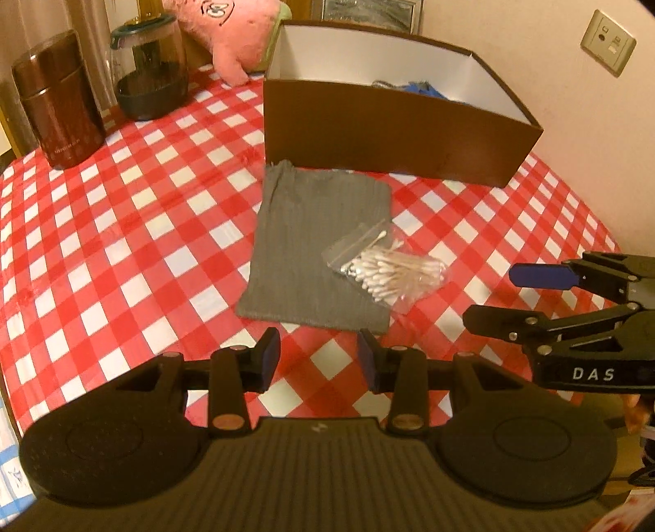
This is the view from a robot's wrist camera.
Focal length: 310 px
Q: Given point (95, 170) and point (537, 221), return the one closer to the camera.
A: point (95, 170)
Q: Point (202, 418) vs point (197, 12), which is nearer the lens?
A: point (202, 418)
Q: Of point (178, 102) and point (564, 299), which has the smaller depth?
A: point (564, 299)
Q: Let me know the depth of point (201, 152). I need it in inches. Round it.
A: 14 inches
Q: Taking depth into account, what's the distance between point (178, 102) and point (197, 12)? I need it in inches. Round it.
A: 6 inches
